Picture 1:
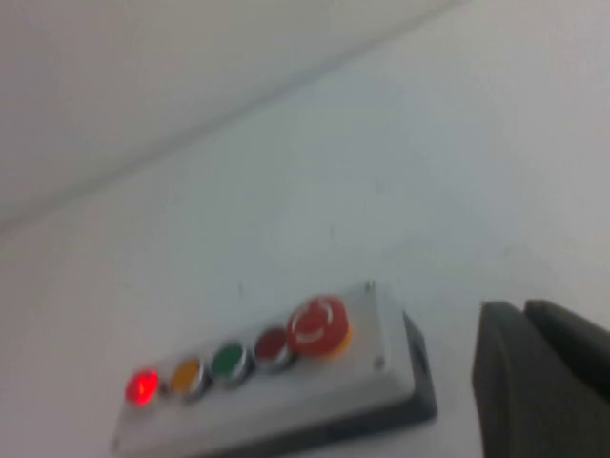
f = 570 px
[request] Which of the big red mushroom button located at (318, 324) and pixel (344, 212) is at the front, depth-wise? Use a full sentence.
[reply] Depth-wise, of the big red mushroom button located at (318, 324) and pixel (344, 212), the nearer is the big red mushroom button located at (318, 324).
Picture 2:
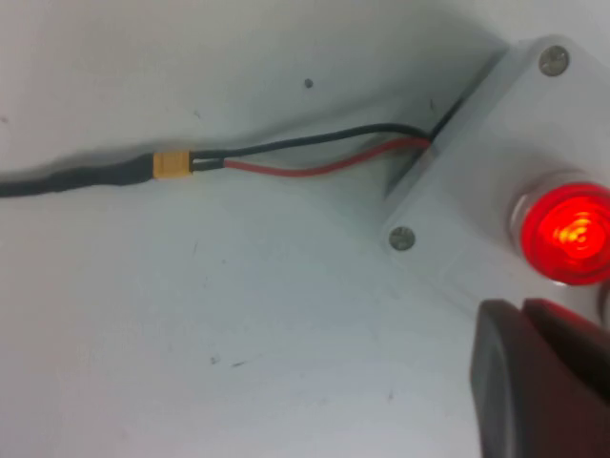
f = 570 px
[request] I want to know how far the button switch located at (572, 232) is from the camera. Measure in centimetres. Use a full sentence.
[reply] The button switch located at (572, 232) lies at roughly 13.9 cm from the camera.
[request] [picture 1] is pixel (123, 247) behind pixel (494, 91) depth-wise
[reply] Yes.
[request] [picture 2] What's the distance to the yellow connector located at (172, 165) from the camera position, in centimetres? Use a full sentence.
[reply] The range from the camera to the yellow connector located at (172, 165) is 23.5 cm.
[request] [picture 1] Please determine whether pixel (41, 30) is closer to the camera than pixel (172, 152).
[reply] Yes.
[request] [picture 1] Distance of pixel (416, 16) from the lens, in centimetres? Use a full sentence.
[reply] The estimated depth of pixel (416, 16) from the camera is 74.2 cm.
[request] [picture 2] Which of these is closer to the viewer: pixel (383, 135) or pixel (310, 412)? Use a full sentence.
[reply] Of pixel (383, 135) and pixel (310, 412), the lower depth value goes to pixel (383, 135).
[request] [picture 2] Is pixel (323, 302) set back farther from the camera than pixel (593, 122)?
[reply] Yes.
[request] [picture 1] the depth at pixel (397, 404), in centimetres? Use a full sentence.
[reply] The camera depth at pixel (397, 404) is 32.7 cm.
